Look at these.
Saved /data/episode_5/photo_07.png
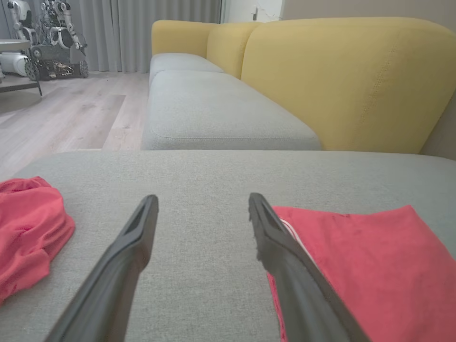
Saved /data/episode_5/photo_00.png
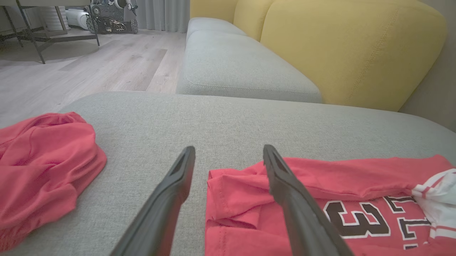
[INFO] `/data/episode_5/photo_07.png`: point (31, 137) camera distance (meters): 1.242
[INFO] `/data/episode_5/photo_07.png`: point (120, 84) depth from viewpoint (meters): 2.603
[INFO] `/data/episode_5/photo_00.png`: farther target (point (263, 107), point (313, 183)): point (263, 107)
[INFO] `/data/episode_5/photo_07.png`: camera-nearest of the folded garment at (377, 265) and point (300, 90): folded garment at (377, 265)
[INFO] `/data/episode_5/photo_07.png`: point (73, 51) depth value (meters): 2.726
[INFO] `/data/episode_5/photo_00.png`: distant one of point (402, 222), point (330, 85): point (330, 85)
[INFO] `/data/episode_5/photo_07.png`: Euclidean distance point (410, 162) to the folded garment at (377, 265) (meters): 0.443
